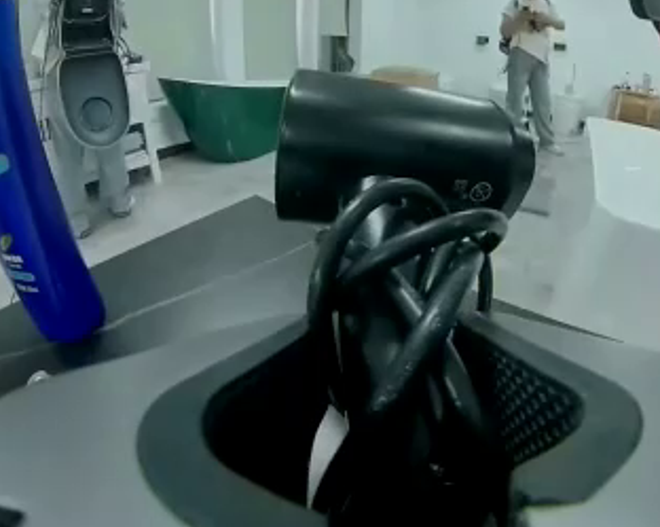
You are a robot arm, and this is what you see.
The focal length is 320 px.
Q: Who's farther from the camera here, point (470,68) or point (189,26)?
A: Point (470,68)
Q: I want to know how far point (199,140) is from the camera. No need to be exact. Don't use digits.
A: Two hundred twenty-nine centimetres
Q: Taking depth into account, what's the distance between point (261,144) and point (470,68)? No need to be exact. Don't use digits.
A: Three hundred fifty-five centimetres
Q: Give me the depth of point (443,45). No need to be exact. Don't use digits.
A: Three hundred ninety centimetres
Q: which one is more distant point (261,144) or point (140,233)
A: Point (261,144)
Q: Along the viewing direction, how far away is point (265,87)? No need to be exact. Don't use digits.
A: Two hundred twenty centimetres
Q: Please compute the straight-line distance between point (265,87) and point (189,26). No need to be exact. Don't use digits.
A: One hundred three centimetres
